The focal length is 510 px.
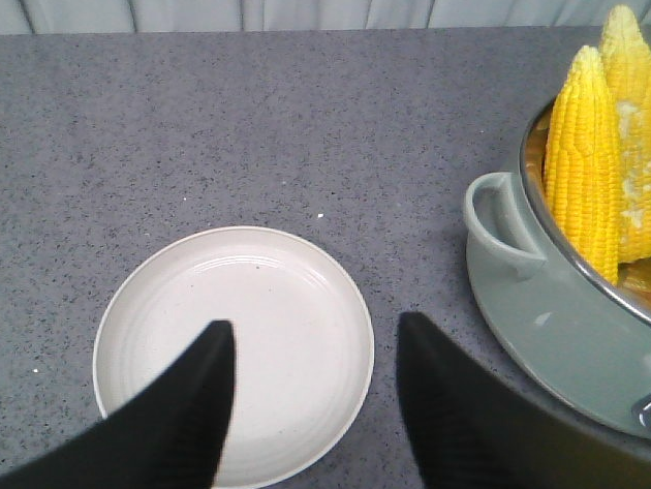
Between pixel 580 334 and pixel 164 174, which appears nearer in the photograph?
pixel 580 334

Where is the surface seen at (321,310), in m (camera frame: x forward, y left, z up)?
(0.400, 0.003, -0.051)

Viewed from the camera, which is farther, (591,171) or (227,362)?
(591,171)

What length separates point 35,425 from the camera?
13.80 inches

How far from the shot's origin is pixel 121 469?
6.7 centimetres

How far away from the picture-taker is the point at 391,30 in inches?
25.80

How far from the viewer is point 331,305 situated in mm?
399

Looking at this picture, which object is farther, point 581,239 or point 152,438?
point 581,239

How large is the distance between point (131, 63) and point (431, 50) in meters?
0.359

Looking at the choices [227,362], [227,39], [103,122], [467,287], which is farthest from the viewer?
[227,39]

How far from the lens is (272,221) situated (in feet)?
1.516

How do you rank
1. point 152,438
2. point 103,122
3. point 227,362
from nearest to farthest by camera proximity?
point 152,438
point 227,362
point 103,122

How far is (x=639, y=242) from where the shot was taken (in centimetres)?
36.5

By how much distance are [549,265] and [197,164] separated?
329mm

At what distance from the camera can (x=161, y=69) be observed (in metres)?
0.577

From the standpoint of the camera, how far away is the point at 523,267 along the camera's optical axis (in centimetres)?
31.5

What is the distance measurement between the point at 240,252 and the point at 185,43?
32.5cm

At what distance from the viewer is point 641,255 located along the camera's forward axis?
14.61 inches

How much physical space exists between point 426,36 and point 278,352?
46.9 cm

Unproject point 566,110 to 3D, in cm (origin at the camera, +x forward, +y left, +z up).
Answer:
(34.0, -15.8, 8.8)

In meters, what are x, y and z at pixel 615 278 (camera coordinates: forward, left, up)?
(0.346, -0.190, -0.022)

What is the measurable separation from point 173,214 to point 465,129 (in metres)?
0.317

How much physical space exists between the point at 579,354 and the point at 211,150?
1.195 feet
